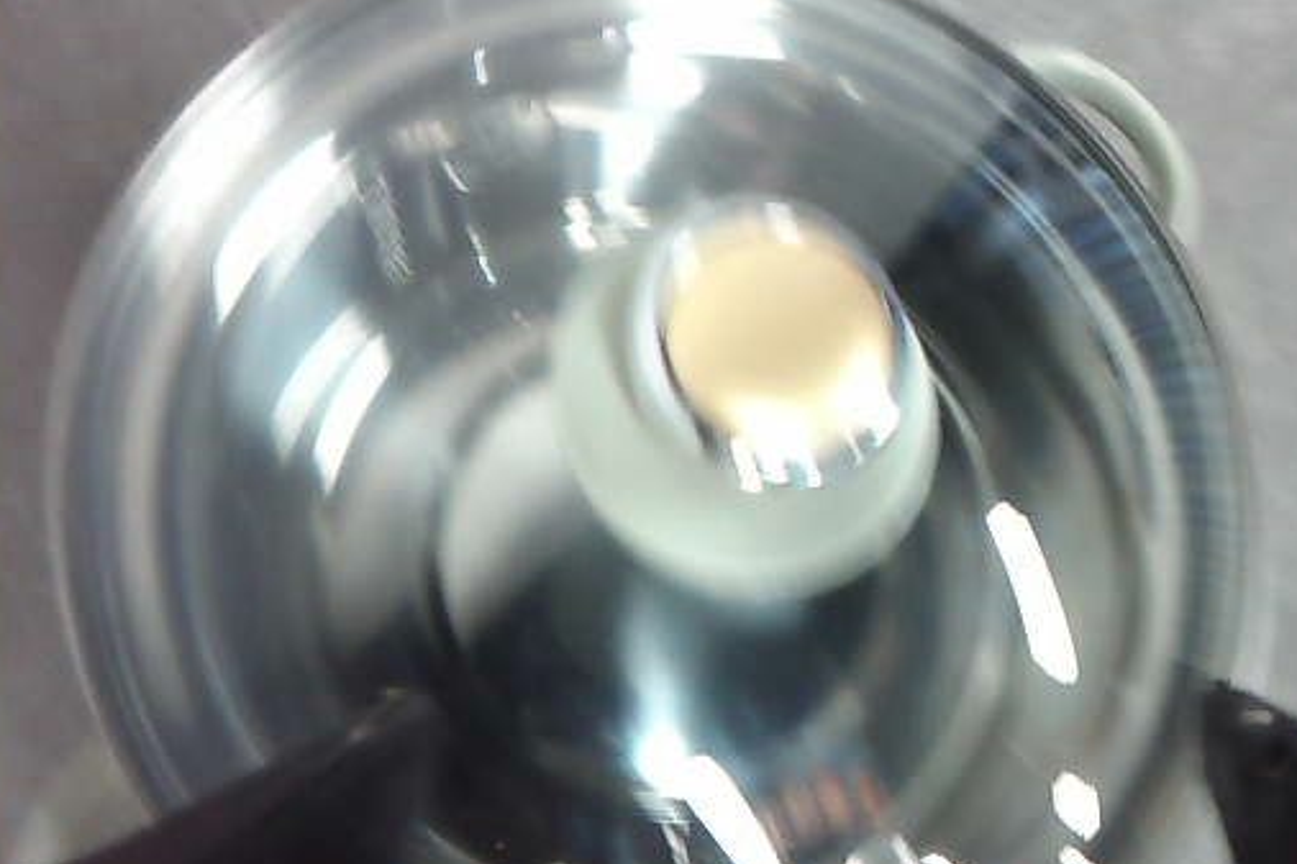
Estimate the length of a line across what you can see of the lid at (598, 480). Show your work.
Real size ≈ 24.0 cm
Endpoints: (100, 242), (1173, 756)
Size in the image = √((1173 - 100)² + (756 - 242)²) = 1190 px
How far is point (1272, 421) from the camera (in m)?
0.437
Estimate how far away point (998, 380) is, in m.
0.320
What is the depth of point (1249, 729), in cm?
12.0
